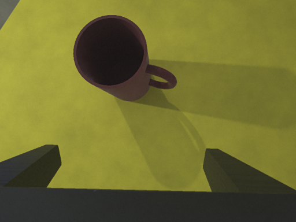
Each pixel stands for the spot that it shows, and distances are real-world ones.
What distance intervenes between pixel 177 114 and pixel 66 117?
183 millimetres

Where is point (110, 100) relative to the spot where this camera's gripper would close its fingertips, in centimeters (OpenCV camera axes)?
(-5.1, -4.8, 15.4)

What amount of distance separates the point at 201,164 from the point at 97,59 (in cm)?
21.5

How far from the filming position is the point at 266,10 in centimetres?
25.1

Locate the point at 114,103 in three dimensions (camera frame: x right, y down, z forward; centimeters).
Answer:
(-5.6, -1.2, 25.9)

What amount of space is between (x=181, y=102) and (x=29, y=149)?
0.866 feet

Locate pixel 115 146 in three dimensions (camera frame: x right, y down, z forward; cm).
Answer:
(-5.2, 5.8, 25.5)

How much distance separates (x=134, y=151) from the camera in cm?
25.3

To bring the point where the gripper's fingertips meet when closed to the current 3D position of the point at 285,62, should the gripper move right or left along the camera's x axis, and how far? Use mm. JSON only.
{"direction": "right", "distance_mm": 227}

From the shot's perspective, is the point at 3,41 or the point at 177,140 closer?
the point at 177,140

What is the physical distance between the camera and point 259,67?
0.248 m

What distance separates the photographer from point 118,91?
164mm

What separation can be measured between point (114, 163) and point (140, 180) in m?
0.049

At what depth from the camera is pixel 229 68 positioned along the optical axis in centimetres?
25.0

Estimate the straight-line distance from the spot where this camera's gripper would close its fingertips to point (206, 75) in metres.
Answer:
0.200

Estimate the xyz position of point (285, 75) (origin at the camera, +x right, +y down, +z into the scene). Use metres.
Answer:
(0.214, -0.055, 0.245)

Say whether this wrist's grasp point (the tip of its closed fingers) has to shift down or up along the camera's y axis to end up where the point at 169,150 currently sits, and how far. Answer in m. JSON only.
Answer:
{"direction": "down", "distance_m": 0.032}

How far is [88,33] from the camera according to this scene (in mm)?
160

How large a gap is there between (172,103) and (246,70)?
128mm

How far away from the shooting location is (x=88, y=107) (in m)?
0.261

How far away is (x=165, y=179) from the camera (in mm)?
248

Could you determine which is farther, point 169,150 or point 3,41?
point 3,41

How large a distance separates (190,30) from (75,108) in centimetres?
23.0

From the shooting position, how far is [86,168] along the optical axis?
0.840ft
